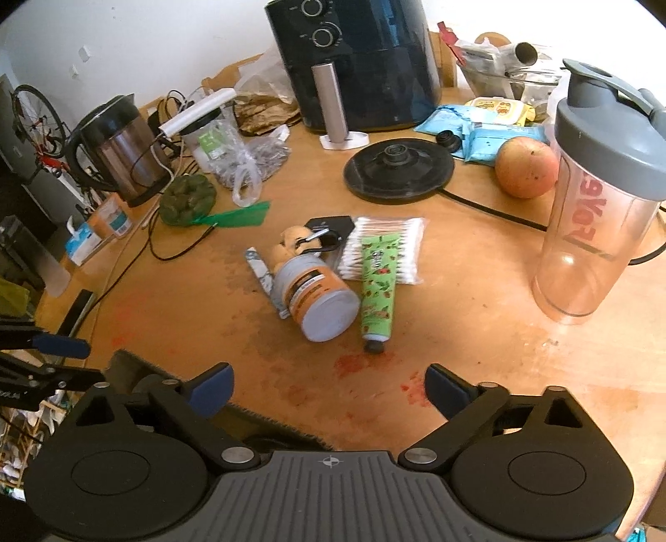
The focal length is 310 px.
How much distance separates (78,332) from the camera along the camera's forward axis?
353 mm

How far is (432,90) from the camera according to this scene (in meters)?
0.408

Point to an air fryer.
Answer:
[354,58]

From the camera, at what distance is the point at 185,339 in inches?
11.69

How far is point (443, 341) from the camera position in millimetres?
225

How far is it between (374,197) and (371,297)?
0.147 meters

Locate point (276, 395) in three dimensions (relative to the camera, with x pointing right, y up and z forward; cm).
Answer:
(-5.0, -8.2, 23.7)

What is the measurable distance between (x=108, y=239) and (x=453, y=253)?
608 mm

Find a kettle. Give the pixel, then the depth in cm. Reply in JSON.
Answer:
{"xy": [121, 150], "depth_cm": 43.1}

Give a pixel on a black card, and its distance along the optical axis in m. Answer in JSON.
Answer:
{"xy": [330, 225], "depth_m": 0.322}

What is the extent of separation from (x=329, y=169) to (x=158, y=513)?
16.98 inches

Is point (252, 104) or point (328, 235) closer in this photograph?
point (328, 235)

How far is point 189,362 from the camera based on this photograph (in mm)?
279

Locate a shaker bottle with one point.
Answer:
[600,200]

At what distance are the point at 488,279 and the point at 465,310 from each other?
1.55 inches

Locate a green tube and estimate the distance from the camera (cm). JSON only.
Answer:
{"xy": [376, 292], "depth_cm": 24.6}

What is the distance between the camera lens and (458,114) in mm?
393

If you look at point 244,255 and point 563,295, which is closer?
point 563,295

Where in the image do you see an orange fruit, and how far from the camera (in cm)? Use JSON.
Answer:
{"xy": [526, 166], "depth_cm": 26.0}

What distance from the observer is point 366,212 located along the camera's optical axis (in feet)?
1.110

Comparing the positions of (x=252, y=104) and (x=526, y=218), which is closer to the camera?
(x=526, y=218)

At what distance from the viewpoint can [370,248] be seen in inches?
10.98

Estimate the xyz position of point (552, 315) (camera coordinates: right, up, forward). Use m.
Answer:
(0.172, -0.018, 0.208)
